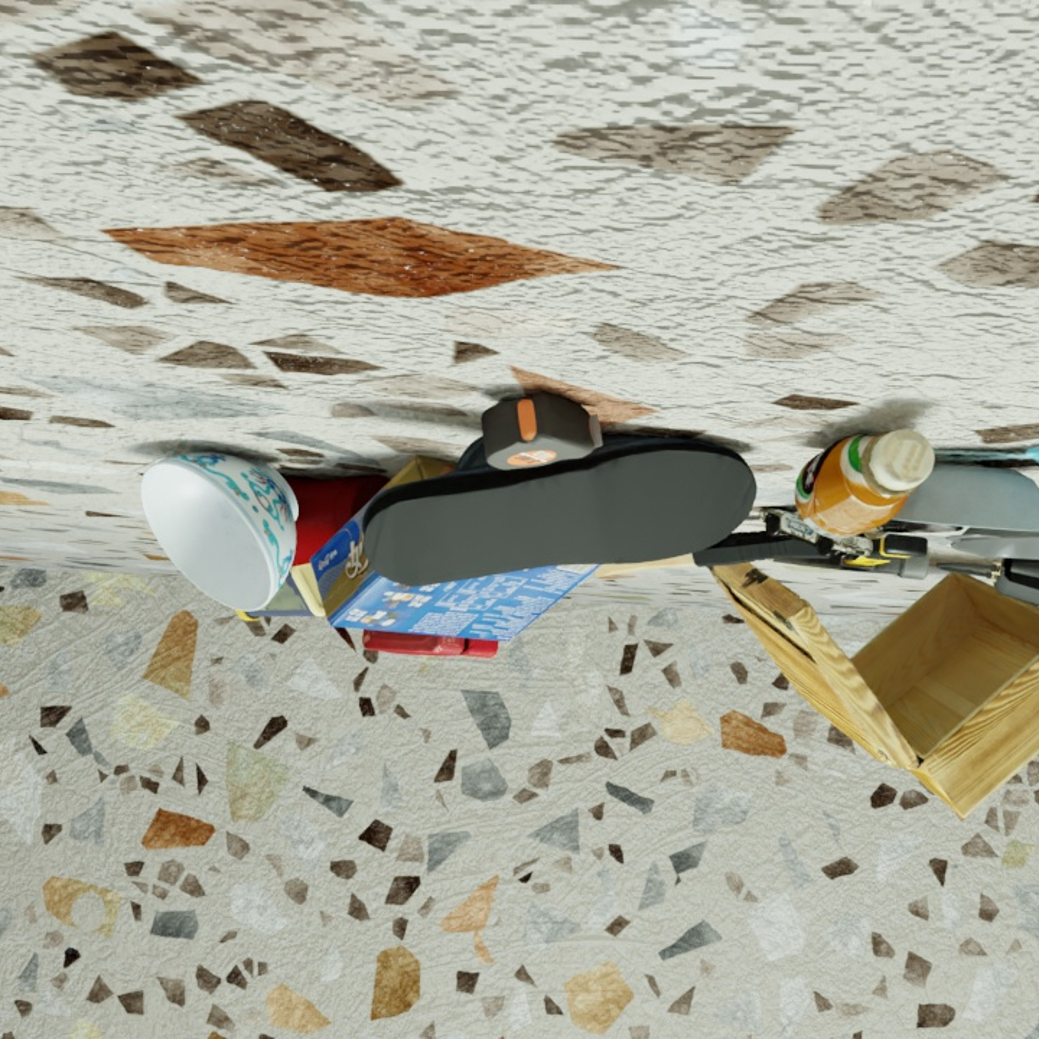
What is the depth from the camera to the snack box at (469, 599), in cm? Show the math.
Opposite edges: (292, 578), (597, 566)
Real size across the view ≈ 25.7 cm
Size in pixels = √((597 - 292)² + (578 - 566)²) = 305 px
Focal length ≈ 1320 px
Distance = focal length × real size / size in pixels = 1320 × 25.7 / 305 = 111.2 cm
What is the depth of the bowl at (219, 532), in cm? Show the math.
Opposite edges: (227, 453), (227, 607)
Real size across the view ≈ 12.7 cm
Size in pixels = 607 - 453 = 154 px
Distance = focal length × real size / size in pixels = 1320 × 12.7 / 154 = 108.9 cm
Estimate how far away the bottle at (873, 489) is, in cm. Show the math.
Opposite edges: (804, 520), (927, 439)
Real size across the view ≈ 8.9 cm
Size in pixels = √((927 - 804)² + (520 - 439)²) = 147 px
Distance = focal length × real size / size in pixels = 1320 × 8.9 / 147 = 79.9 cm
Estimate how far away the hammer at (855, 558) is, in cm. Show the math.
Opposite edges: (774, 558), (925, 576)
Real size across the view ≈ 15.2 cm
Size in pixels = √((925 - 774)² + (576 - 558)²) = 152 px
Distance = focal length × real size / size in pixels = 1320 × 15.2 / 152 = 132.0 cm
